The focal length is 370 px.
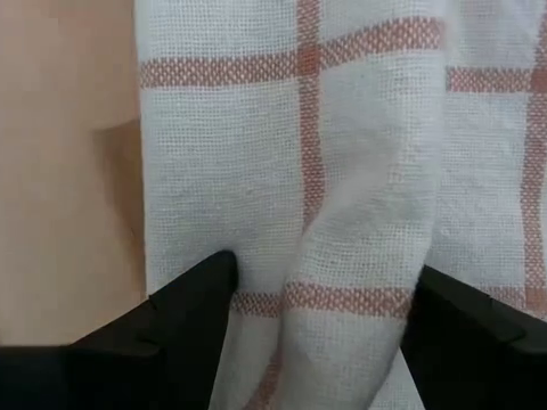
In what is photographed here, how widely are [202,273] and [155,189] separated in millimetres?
31

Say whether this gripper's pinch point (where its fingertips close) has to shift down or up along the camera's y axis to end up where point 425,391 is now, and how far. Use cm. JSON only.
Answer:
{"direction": "down", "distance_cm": 2.3}

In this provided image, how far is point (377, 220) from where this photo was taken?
0.09 metres

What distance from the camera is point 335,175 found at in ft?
0.32

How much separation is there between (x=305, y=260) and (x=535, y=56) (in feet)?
0.28

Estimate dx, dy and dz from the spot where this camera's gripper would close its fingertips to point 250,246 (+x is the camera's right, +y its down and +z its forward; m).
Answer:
(-0.018, -0.007, -0.003)

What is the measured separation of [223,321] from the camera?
93mm

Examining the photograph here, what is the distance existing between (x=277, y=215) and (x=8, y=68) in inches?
3.60

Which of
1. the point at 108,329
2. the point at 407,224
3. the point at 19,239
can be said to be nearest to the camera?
the point at 108,329

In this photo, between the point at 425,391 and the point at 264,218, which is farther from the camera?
the point at 264,218

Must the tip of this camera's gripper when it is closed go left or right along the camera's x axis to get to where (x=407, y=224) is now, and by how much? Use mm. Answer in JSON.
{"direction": "right", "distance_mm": 21}

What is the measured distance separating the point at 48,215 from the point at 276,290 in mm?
74

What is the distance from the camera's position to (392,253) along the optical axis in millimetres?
86

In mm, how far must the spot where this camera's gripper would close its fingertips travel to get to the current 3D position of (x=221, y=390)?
46

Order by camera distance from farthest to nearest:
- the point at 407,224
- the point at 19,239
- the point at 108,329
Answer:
the point at 19,239
the point at 407,224
the point at 108,329

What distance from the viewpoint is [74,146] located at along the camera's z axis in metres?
0.11

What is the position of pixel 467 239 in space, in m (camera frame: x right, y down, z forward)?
(0.056, 0.010, 0.106)

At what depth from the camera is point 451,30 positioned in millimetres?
103

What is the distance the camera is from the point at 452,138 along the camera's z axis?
4.14 inches

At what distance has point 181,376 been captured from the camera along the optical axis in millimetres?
65

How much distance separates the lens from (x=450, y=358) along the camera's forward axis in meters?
0.07

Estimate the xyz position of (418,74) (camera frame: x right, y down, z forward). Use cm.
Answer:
(3.4, -3.1, 8.6)

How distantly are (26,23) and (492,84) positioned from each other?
13.7cm

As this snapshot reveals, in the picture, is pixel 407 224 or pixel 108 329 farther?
pixel 407 224

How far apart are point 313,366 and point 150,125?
76 millimetres

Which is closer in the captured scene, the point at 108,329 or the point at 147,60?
the point at 108,329

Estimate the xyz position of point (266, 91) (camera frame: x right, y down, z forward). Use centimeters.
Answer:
(-0.2, -3.1, 10.1)
